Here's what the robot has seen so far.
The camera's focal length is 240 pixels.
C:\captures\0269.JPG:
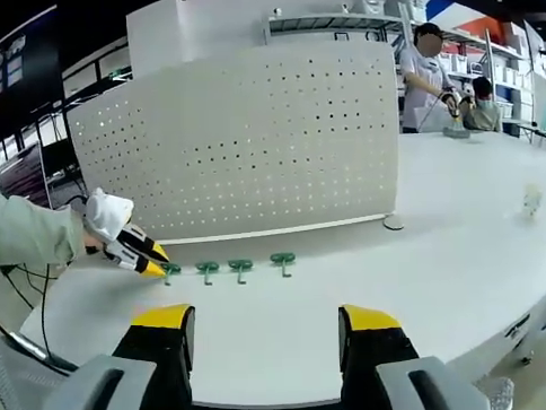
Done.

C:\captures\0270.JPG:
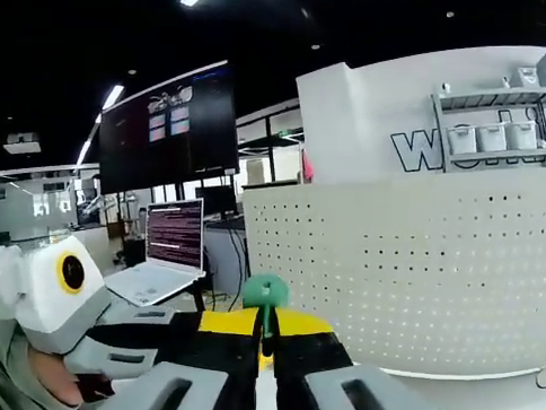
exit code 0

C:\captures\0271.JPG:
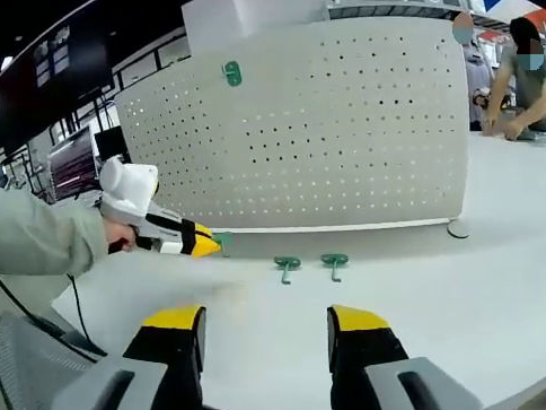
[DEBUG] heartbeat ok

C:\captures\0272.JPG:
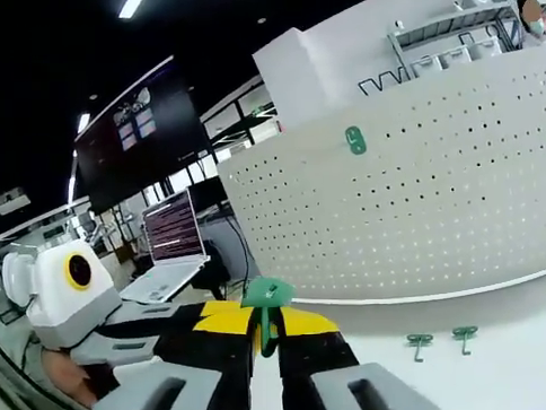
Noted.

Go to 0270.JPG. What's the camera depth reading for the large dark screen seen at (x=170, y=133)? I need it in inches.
Roughly 26.3 inches.

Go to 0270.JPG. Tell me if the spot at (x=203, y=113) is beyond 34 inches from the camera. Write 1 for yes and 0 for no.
0

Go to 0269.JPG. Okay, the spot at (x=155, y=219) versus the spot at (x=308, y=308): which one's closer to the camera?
The spot at (x=308, y=308) is closer.

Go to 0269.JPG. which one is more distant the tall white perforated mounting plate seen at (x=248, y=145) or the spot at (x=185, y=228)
The spot at (x=185, y=228) is the farther one.

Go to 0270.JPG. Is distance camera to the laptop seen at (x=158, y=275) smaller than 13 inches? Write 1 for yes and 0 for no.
0

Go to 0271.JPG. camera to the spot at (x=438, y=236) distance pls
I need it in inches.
The spot at (x=438, y=236) sits about 14.0 inches away.

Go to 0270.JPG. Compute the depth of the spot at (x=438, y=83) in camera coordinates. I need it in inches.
The camera is 77.4 inches from the spot at (x=438, y=83).

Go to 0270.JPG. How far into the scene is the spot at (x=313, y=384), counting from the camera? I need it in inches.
It's 2.0 inches away.

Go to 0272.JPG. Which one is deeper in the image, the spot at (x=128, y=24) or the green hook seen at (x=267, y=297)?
I'd go with the spot at (x=128, y=24).

